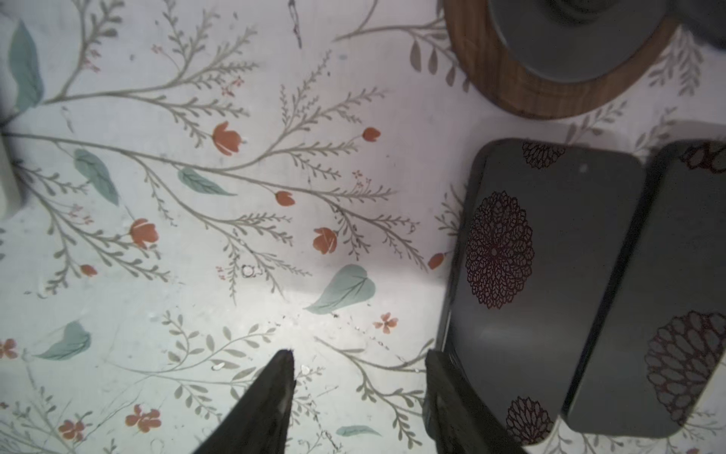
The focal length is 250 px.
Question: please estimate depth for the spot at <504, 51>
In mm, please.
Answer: 92 millimetres.

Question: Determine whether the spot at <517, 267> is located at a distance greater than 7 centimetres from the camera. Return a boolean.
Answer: True

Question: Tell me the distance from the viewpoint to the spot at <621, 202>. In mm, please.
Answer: 106 millimetres.

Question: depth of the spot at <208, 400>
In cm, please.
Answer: 12.9 centimetres.

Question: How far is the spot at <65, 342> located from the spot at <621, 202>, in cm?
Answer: 25.5 centimetres.

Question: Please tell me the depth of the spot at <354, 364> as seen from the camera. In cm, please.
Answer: 12.9 centimetres.

